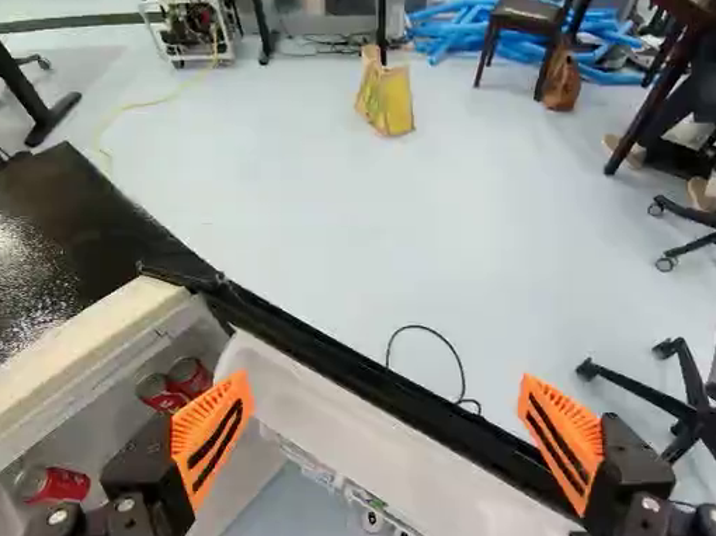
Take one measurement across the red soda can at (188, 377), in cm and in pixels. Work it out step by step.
Physical size ≈ 6.3 cm
Edge pixels: (175, 389), (202, 366)
Size in pixels = √((202 − 175)² + (389 − 366)²) = 35 px
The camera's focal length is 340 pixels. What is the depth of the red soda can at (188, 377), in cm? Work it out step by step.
Depth = focal length × physical size / size in pixels = 340 × 6.3 / 35 = 61.2 cm
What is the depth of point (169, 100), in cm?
214.7
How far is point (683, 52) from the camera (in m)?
1.351
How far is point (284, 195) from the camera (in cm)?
167.1
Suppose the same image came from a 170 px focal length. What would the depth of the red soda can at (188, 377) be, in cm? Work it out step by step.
Depth = focal length × physical size / size in pixels = 170 × 6.3 / 35 = 30.6 cm
